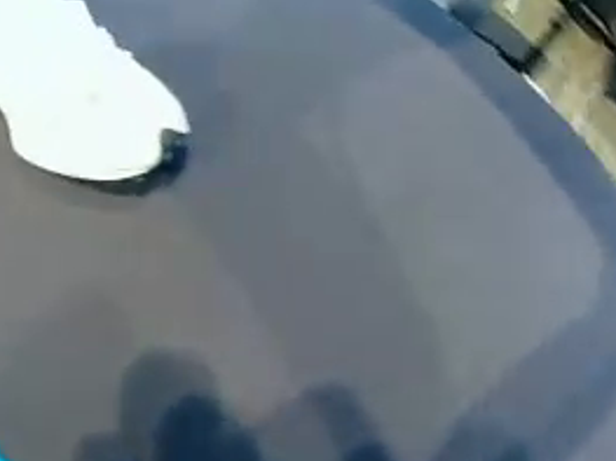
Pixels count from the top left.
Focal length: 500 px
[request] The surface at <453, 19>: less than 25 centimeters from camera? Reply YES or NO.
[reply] NO
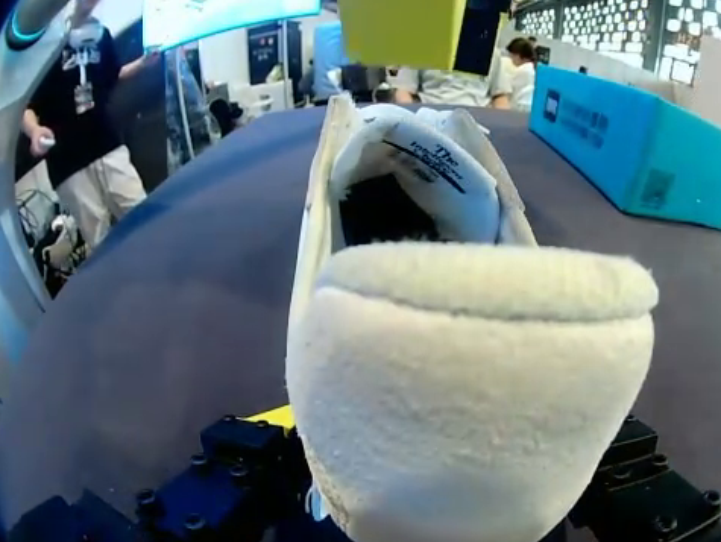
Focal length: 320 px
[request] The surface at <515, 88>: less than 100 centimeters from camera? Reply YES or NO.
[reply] NO
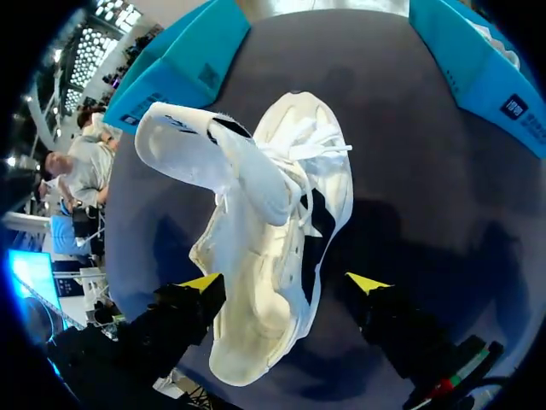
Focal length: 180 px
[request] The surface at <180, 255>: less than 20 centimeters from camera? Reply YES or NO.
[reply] NO
